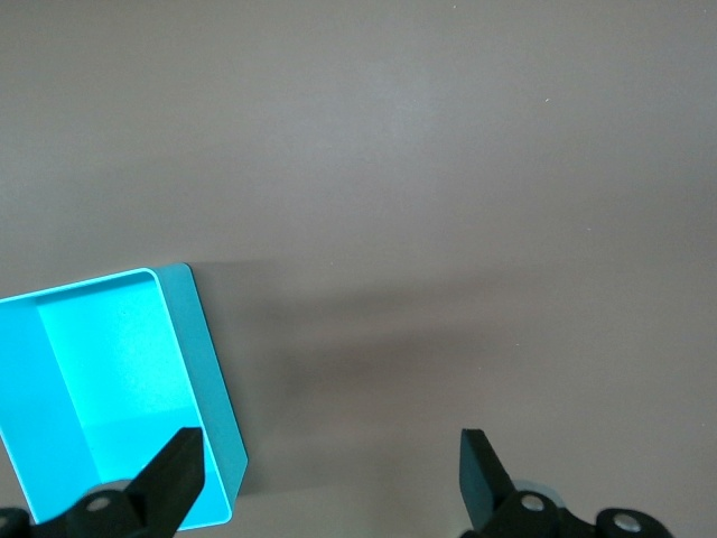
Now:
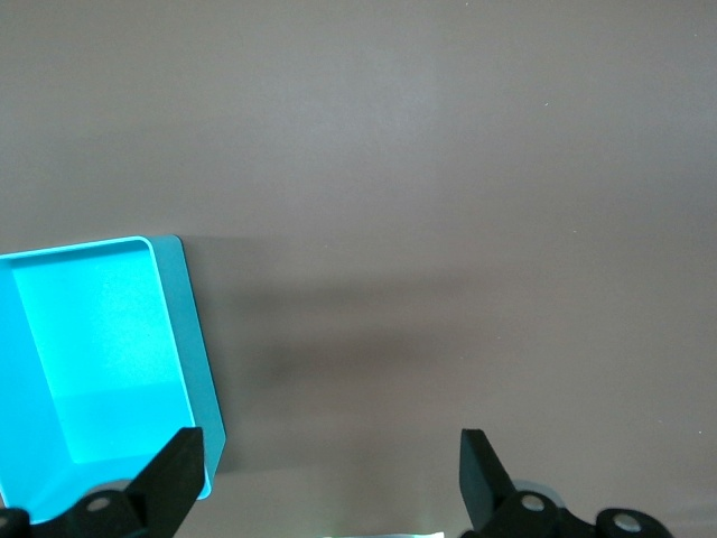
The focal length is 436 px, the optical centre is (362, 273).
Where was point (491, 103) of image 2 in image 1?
[488, 105]
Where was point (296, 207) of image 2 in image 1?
[299, 227]
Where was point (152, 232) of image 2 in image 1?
[160, 262]
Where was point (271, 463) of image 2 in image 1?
[294, 483]
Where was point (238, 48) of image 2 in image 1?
[230, 76]
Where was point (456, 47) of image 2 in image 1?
[447, 52]
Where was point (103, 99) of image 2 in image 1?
[108, 137]
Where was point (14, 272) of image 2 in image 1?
[38, 309]
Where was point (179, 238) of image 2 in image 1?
[189, 265]
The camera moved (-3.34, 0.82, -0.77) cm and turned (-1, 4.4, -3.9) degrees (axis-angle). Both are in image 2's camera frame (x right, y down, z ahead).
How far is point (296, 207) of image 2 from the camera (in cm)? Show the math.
In image 1: (299, 227)
Lens distortion: small
Corrected for the turn = (299, 227) rotated by (1, -4.4, 3.9) degrees = (268, 213)
Parallax in x = 268 - 296 = -28 px
Pixels from centre = 268 - 362 = -94 px
Depth = (focal length · move right - pixels from centre · move ahead) / parallax = (436 · (-3.34) - (-94) · (-0.77)) / (-28) = (-1456.24 - 72.38) / (-28) = -1528.62 / (-28) = 54.6 cm
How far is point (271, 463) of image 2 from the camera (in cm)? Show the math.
In image 1: (294, 483)
Lens distortion: small
Corrected for the turn = (294, 483) rotated by (1, -4.4, 3.9) degrees = (246, 471)
Parallax in x = 246 - 271 = -25 px
Pixels from centre = 246 - 362 = -116 px
Depth = (focal length · move right - pixels from centre · move ahead) / parallax = (436 · (-3.34) - (-116) · (-0.77)) / (-25) = (-1456.24 - 89.32) / (-25) = -1545.56 / (-25) = 61.8 cm
